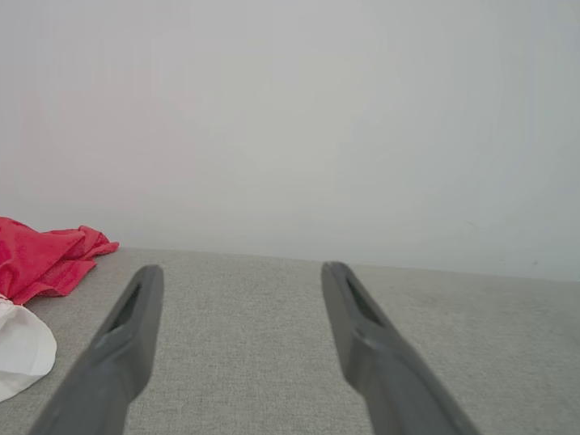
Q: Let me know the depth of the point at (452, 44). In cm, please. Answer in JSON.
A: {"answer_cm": 60.2}
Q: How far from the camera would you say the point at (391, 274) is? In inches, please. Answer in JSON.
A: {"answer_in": 18.8}
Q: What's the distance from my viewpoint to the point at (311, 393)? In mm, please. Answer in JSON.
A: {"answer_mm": 296}
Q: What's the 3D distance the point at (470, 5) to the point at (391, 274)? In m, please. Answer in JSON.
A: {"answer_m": 0.409}
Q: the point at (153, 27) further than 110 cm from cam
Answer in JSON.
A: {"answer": false}
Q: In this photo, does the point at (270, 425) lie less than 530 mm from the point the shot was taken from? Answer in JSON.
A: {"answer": true}
